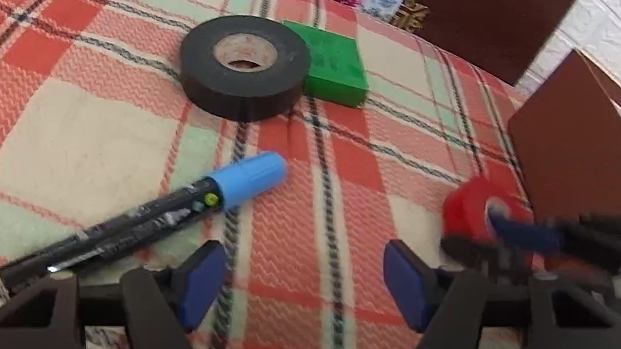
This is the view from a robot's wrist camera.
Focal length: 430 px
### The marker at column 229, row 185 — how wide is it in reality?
0.6 inches wide.

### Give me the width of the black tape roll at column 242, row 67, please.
Approximately 2.8 inches.

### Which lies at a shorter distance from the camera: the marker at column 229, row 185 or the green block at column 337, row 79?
Looks like the marker.

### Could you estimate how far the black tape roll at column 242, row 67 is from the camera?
The black tape roll at column 242, row 67 sits about 9.2 inches away.

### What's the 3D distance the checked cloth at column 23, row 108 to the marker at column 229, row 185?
The distance is about 4.2 inches.

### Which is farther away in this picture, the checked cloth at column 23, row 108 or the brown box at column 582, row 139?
The brown box.

